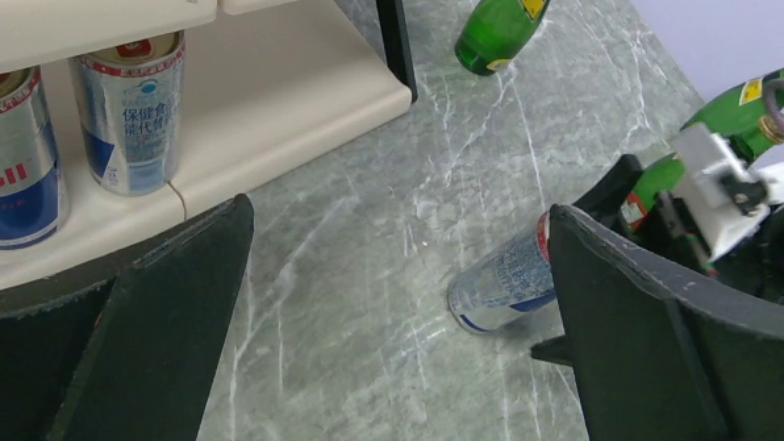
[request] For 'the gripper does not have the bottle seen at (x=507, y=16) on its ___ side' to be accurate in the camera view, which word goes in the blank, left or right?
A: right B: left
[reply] B
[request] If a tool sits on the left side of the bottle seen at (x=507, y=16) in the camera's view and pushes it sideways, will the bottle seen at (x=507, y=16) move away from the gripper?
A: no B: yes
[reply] B
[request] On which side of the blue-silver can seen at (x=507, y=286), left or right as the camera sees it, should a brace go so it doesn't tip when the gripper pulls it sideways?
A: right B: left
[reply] B
